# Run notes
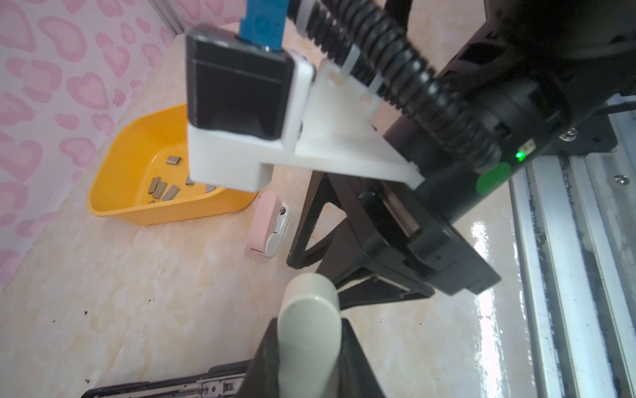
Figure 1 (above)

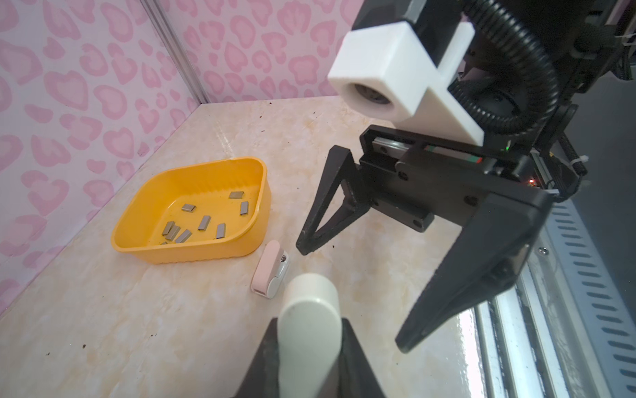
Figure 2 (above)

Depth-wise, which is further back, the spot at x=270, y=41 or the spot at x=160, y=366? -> The spot at x=270, y=41.
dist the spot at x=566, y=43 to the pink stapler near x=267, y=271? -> 30.5 centimetres.
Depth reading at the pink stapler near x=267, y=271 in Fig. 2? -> 29.7 centimetres.
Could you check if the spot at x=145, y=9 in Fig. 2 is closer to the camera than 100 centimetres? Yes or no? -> Yes.
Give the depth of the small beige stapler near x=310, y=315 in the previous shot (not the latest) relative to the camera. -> 7.4 centimetres.
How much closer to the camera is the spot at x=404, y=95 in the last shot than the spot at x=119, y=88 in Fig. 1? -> 44.6 centimetres.
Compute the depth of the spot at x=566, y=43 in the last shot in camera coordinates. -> 12.5 centimetres.
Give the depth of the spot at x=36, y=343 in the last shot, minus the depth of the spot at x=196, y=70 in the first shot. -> 26.2 centimetres.
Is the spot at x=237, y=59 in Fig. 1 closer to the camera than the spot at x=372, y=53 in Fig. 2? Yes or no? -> Yes.
